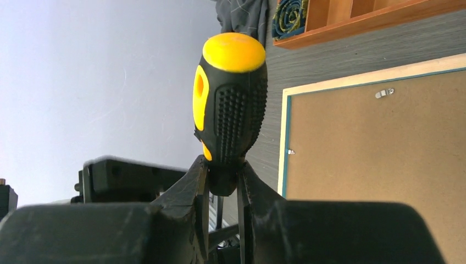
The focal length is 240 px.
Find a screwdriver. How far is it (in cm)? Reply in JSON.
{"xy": [230, 78], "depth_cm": 8.4}
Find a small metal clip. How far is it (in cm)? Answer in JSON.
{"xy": [387, 92], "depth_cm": 31.3}
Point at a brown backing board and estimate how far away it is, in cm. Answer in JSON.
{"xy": [379, 148], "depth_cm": 31.9}
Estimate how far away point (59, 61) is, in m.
0.651
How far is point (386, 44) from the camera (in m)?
0.322
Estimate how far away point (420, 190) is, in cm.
27.5
